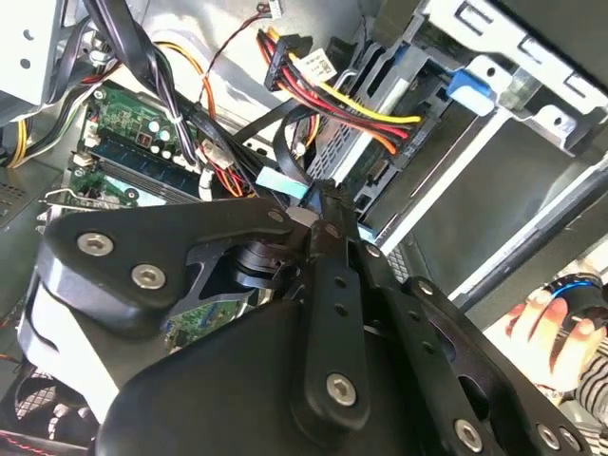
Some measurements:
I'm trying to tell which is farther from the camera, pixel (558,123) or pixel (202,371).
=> pixel (558,123)
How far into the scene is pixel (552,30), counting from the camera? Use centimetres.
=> 11.2
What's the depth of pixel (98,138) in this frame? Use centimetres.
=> 27.6
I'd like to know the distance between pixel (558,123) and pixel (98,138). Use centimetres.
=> 28.3
